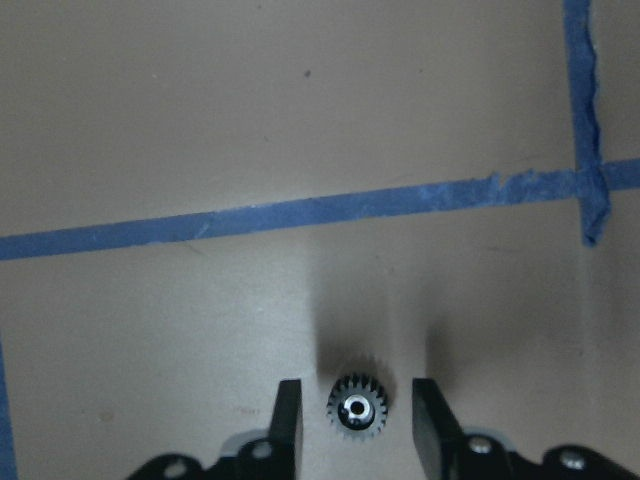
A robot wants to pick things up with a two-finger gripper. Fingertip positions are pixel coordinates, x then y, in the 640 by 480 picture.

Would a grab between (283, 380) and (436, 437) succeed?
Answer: Yes

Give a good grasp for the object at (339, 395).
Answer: [[291, 380], [427, 435]]

